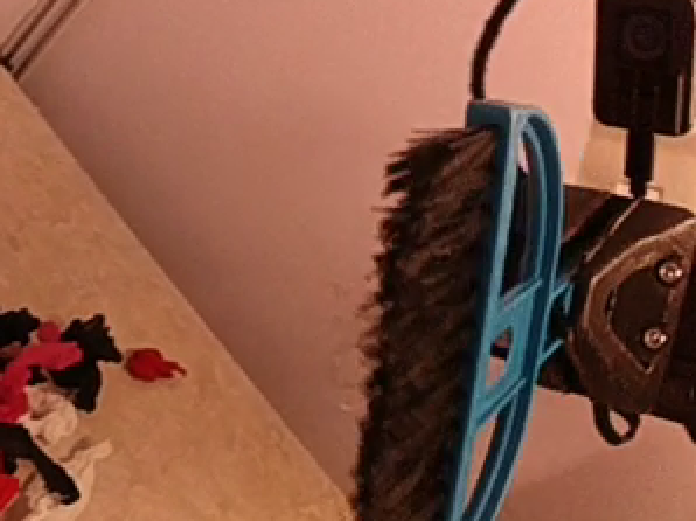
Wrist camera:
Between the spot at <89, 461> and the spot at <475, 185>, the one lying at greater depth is the spot at <89, 461>.
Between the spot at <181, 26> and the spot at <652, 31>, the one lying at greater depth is the spot at <181, 26>.
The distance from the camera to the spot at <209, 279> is 33 in.
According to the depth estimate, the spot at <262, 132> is 32 in from the camera.
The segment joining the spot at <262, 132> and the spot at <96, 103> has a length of 8 in.
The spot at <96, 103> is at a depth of 34 in.
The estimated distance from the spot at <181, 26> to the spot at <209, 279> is 11 in.
